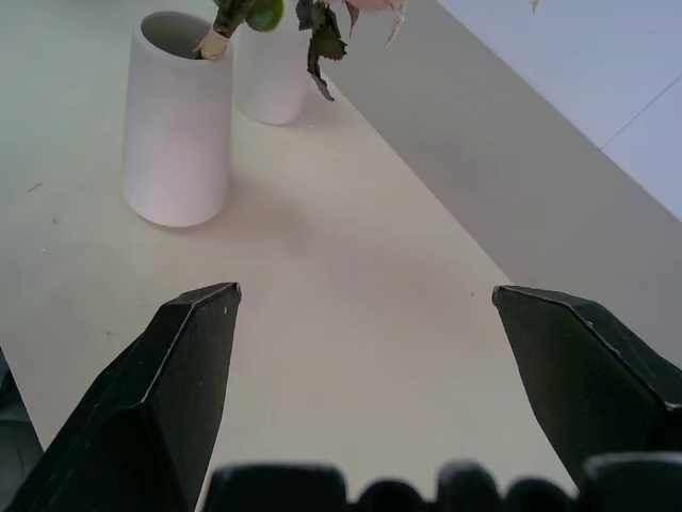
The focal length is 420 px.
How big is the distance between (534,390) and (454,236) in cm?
38.7

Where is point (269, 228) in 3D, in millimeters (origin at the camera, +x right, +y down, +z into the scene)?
(-58, -23, 368)

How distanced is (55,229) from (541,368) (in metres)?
0.326

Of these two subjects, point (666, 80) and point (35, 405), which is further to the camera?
point (666, 80)

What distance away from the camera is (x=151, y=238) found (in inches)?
12.71

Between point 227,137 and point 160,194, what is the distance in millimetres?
64

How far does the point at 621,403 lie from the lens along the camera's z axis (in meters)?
0.063

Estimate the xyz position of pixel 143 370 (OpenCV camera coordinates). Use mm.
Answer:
(-28, 17, 62)

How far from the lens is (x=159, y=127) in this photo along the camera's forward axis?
0.843 feet

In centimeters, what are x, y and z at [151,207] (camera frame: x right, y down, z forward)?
(-13.6, -3.6, 31.0)

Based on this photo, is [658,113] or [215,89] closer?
[215,89]

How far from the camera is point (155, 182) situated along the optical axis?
0.956 feet

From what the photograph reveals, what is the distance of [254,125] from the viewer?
1.447 feet

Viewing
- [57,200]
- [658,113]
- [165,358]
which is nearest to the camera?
[165,358]

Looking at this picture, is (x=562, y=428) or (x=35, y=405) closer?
(x=562, y=428)

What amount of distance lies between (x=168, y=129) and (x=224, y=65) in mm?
52

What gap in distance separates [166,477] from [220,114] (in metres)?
0.241

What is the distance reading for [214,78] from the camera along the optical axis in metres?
0.242

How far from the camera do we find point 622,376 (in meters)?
0.063

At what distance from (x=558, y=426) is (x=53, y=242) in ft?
1.067

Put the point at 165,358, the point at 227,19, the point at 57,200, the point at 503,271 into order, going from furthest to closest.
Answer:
the point at 503,271 → the point at 57,200 → the point at 227,19 → the point at 165,358

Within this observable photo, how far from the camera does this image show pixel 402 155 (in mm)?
509

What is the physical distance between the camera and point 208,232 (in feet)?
1.123
